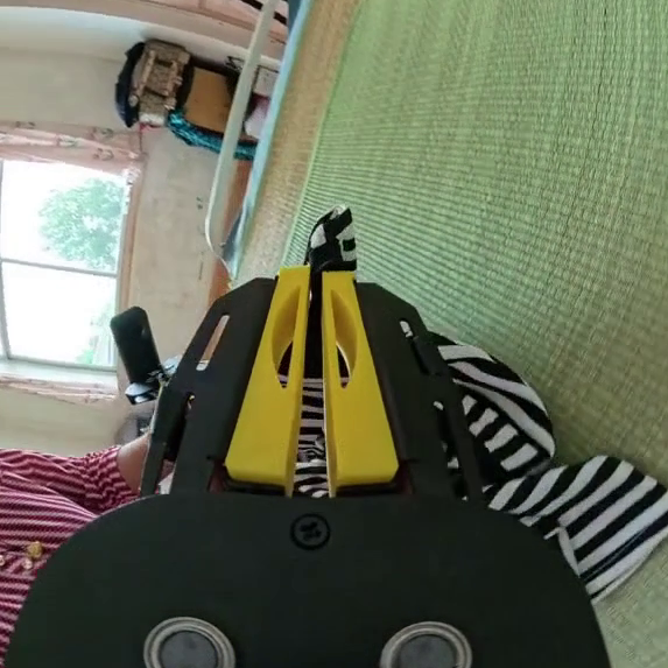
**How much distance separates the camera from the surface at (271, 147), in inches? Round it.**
Close to 30 in.

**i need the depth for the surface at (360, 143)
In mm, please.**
The camera is 426 mm from the surface at (360, 143).

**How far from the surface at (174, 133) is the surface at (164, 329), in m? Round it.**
Approximately 2.04 m.

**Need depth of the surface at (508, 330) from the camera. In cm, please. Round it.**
Depth: 25 cm.

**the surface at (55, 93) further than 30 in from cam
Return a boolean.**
true

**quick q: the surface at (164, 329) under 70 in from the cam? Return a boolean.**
false

